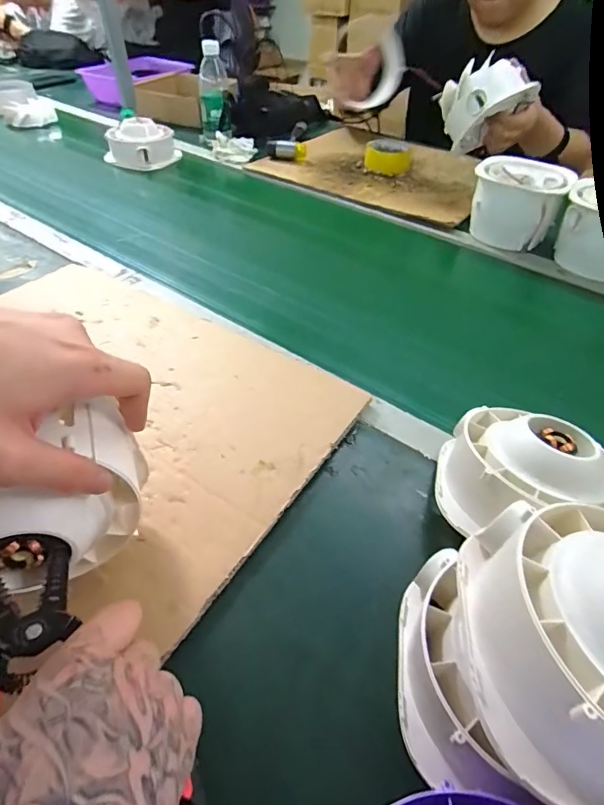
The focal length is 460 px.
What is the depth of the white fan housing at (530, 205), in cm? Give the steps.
Endpoints: (476, 180), (577, 180)
Real size ~ 16.1 cm
Size in pixels = 577 - 476 = 101 px
Depth = focal length * real size / size in pixels = 460 * 16.1 / 101 = 73.3 cm
